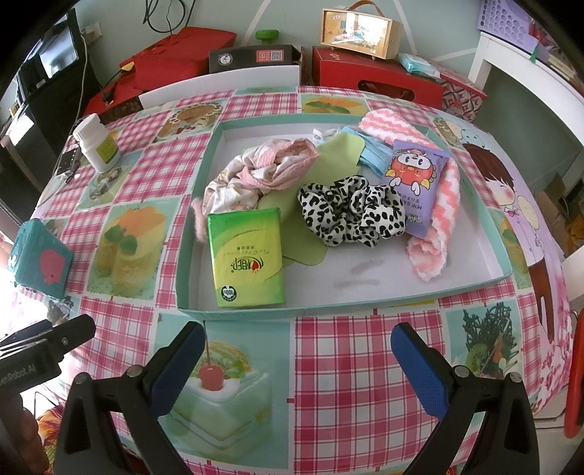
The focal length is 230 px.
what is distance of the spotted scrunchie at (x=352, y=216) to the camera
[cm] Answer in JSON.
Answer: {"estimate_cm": 17.9}
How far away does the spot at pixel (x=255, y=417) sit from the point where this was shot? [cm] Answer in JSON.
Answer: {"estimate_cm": 12.8}
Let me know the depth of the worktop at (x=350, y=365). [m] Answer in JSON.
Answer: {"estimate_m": 0.146}
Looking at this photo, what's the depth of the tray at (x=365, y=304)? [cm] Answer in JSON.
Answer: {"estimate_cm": 14.0}
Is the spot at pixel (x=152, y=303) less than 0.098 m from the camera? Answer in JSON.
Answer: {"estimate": false}
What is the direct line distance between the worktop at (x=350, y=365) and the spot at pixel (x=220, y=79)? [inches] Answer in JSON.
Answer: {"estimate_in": 22.1}
